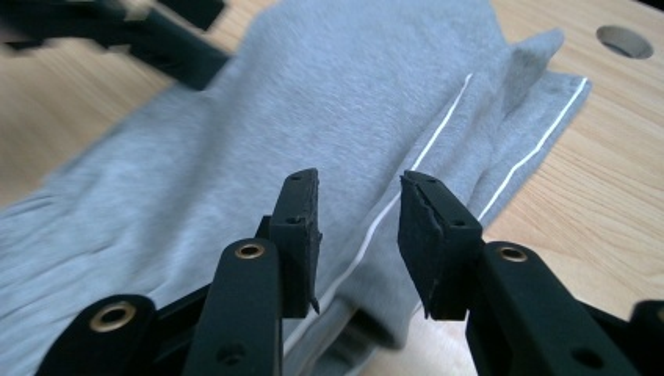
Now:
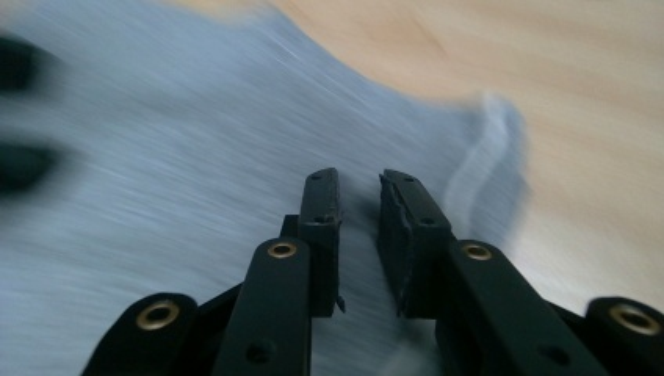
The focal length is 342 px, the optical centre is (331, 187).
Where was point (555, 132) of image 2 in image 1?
[599, 111]
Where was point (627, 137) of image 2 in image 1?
[634, 121]
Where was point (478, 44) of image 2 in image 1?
[564, 66]
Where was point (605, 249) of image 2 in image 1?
[616, 158]
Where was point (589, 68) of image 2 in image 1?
[621, 90]
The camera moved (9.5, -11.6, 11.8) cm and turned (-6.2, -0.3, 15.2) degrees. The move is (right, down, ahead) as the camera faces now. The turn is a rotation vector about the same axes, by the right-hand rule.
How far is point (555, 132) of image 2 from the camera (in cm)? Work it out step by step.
Same point in image 1: (599, 111)
Lens distortion: small
With the camera's turn undone = (599, 111) rotated by (6.2, 0.3, -15.2) degrees = (578, -1)
Parallax in y = -1 - 132 = -133 px
Pixels from centre = -1 - 187 = -188 px
Depth = (focal length * move down - pixels from centre * move ahead) / parallax = (342 * (-11.6) - (-188) * 11.8) / (-133) = (-3967.2 - (-2218.4)) / (-133) = -1748.8 / (-133) = 13.1 cm
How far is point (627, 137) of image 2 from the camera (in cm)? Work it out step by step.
Same point in image 1: (634, 121)
Lens distortion: small
With the camera's turn undone = (634, 121) rotated by (6.2, 0.3, -15.2) degrees = (615, 0)
Parallax in y = 0 - 137 = -137 px
Pixels from centre = 0 - 187 = -187 px
Depth = (focal length * move down - pixels from centre * move ahead) / parallax = (342 * (-11.6) - (-187) * 11.8) / (-137) = (-3967.2 - (-2206.6)) / (-137) = -1760.6 / (-137) = 12.9 cm
